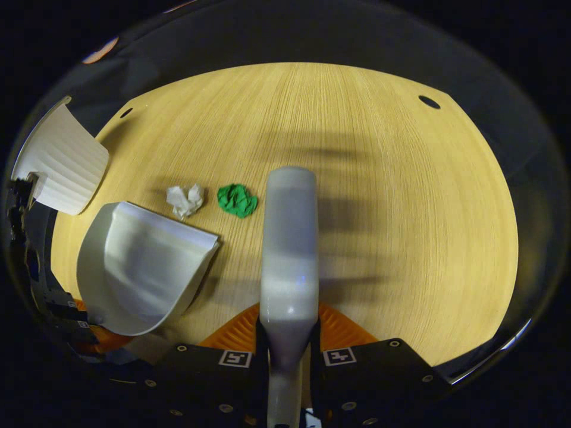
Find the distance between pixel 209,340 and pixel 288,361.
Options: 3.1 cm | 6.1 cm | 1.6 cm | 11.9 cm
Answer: 6.1 cm
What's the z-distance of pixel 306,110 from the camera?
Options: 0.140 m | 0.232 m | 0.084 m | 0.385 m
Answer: 0.232 m
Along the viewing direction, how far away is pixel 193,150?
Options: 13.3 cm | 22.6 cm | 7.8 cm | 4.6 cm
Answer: 22.6 cm
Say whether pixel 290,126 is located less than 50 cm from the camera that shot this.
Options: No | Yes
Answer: Yes
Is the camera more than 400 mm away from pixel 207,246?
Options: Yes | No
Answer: No
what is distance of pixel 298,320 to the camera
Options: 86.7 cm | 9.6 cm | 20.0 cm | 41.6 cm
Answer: 9.6 cm
